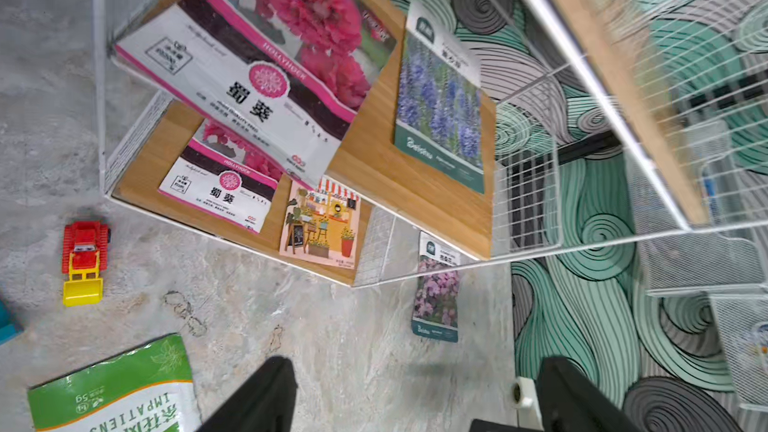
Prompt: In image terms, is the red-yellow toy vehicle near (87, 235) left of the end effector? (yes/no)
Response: yes

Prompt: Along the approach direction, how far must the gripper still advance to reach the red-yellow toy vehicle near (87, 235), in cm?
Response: approx. 18 cm

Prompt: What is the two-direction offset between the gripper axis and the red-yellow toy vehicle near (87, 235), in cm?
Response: left 30 cm, down 8 cm

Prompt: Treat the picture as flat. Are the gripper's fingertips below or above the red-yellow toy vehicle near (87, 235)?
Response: below

